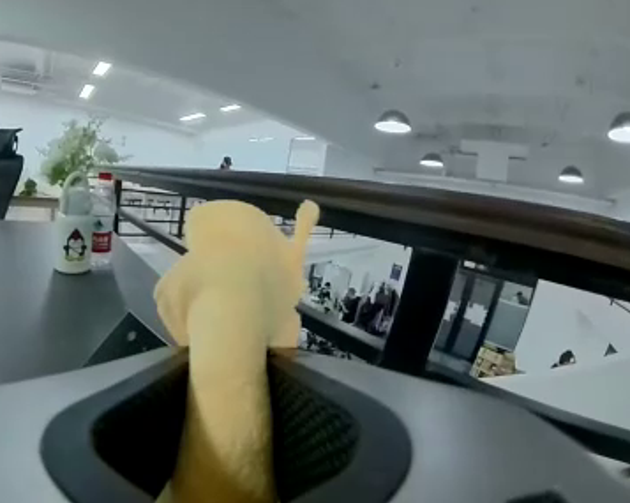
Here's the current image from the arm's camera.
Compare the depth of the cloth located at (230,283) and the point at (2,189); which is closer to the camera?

cloth located at (230,283)

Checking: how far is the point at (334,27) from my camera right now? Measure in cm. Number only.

298.6

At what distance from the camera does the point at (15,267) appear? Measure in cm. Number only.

33.1

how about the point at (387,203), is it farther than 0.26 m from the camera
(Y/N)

Y

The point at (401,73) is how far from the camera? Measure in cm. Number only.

391.0

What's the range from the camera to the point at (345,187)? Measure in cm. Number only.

38.8

